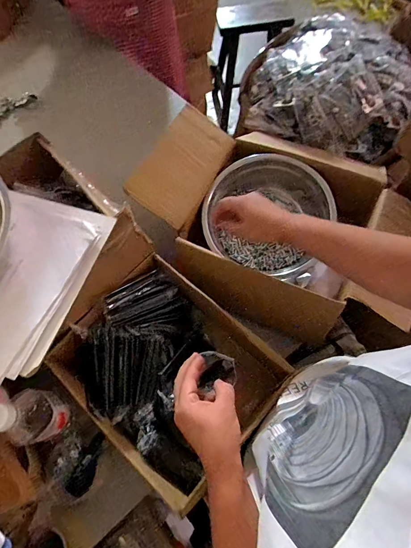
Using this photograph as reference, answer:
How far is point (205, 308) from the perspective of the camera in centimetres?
62.4

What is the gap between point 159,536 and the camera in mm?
555

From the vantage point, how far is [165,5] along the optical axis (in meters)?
1.067

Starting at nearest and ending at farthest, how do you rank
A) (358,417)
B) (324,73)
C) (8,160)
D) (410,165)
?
1. (358,417)
2. (8,160)
3. (410,165)
4. (324,73)

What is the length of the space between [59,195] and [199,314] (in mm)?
334

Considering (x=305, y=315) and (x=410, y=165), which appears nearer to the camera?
(x=305, y=315)

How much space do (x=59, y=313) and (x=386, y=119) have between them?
86.9cm

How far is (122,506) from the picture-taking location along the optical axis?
560 mm

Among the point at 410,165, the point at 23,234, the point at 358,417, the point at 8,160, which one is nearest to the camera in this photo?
the point at 358,417

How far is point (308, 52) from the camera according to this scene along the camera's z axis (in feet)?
2.656

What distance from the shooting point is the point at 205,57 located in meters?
1.810

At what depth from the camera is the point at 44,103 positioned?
0.903m

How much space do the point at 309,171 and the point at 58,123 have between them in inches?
28.57

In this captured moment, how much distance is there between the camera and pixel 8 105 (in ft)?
2.948

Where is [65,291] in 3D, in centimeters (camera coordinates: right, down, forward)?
(-17.5, 2.1, 39.6)

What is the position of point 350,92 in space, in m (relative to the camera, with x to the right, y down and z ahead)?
(0.327, -0.409, 0.717)

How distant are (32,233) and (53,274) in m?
0.079

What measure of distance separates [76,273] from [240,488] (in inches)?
12.39

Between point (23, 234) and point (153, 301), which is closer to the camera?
point (23, 234)

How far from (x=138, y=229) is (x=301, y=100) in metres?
0.530

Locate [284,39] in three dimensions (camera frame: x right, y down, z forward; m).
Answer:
(0.226, -0.671, 0.912)

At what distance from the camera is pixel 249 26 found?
66.18 inches
